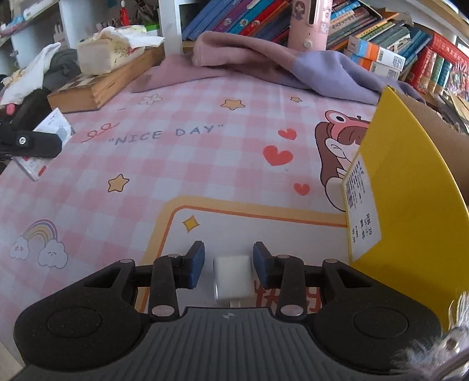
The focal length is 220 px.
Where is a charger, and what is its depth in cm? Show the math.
Pixel: (233, 278)
Edges: (214, 282), (253, 280)
Apparent size = √((253 − 214)² + (282 − 280)²) = 39 px
Physical size ≈ 2.4 cm
Depth = focal length × physical size ÷ apparent size = 220 × 2.4 ÷ 39 = 13.5 cm
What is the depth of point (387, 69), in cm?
34.3
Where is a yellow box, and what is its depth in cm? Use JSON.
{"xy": [410, 205], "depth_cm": 9.1}
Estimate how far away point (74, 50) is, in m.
0.408
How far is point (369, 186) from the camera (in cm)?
14.8
